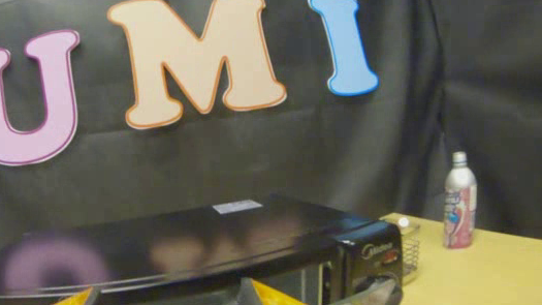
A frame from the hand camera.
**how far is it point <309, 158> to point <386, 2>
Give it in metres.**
0.618 m.

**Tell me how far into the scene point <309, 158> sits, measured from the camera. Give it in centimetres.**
80.1 cm.

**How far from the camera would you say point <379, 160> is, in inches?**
34.6 in.

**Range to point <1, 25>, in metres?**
0.533 m.

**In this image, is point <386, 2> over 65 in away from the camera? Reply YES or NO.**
NO.

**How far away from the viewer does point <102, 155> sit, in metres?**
0.621 m.

